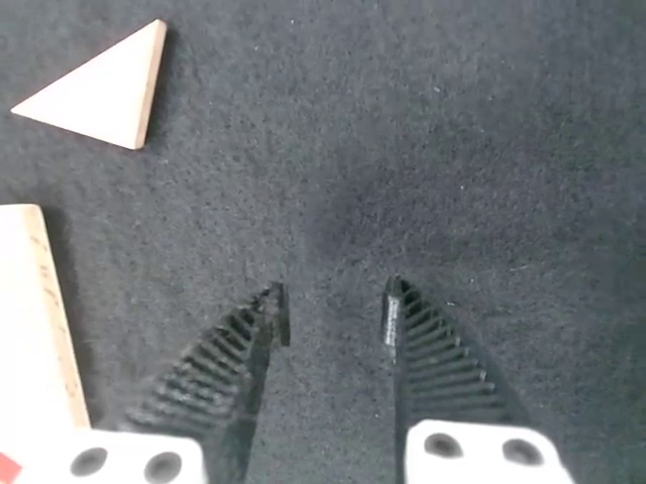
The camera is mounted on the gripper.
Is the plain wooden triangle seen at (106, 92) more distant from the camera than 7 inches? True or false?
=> False
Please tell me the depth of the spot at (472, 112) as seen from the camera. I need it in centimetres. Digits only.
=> 12.3
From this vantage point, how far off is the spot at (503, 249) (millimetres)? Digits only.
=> 131
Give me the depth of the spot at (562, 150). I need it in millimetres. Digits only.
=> 124
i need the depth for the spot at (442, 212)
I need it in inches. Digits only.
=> 5.1
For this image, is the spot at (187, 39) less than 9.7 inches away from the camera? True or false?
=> True
